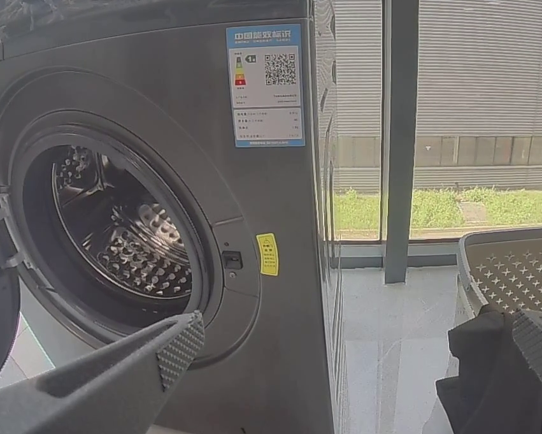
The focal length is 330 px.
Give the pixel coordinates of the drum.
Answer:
(116, 242)

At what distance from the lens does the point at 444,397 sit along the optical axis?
50.3 centimetres

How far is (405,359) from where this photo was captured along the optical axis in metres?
0.74

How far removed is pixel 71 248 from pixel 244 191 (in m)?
0.40

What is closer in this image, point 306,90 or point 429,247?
point 306,90

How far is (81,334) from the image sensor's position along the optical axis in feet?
1.83

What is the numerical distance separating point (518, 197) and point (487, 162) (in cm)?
18.7

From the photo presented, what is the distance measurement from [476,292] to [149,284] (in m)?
0.54

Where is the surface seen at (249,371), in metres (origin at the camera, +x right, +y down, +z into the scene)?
(-0.038, 0.226, 0.484)

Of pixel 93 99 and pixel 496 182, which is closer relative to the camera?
pixel 93 99

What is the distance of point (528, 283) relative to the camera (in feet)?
1.87

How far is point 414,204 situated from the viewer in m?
1.00

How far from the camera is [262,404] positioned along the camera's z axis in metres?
0.53

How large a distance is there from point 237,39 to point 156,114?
0.372ft

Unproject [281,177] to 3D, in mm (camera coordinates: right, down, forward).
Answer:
(10, -38, 320)

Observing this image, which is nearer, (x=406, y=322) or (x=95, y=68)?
(x=95, y=68)

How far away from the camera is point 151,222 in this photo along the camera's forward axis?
0.71m

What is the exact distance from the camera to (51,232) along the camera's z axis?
52.1cm
